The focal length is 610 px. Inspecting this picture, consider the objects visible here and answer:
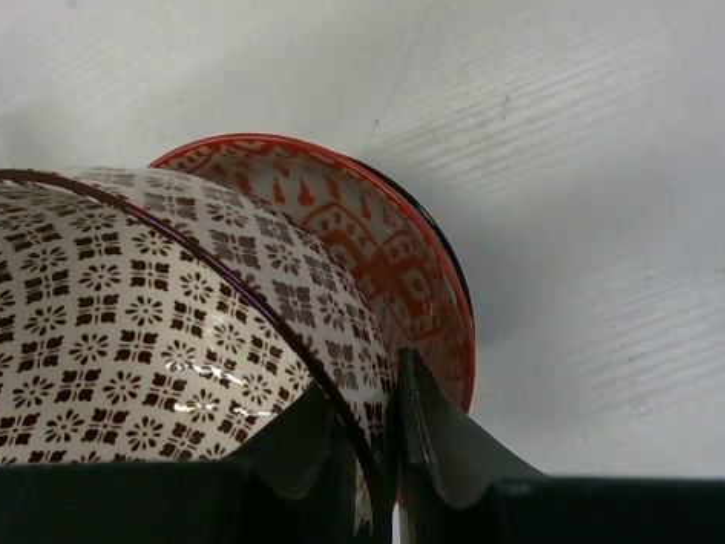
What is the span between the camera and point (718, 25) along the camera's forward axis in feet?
0.64

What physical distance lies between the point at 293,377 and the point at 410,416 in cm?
7.5

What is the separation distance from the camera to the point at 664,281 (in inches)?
8.23

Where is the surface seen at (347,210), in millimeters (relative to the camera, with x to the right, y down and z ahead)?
(-4, -15, 152)

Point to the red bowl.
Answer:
(394, 241)

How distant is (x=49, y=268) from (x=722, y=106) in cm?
20.9

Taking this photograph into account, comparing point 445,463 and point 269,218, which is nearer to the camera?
point 445,463

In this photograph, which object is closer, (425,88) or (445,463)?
(445,463)

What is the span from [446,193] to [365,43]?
0.06m

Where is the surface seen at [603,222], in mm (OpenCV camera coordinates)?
(86, -17, 212)

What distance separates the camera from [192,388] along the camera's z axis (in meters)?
0.17

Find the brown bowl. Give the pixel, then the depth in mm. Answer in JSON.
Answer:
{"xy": [111, 327], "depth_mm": 160}

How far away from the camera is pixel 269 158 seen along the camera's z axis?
0.490 ft

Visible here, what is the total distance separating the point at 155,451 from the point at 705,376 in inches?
7.32

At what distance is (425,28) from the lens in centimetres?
21.8

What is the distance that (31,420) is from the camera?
152mm

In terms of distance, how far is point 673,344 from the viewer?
0.21 meters

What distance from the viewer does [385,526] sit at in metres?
0.11

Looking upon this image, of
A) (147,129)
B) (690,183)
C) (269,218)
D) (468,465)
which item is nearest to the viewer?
(468,465)
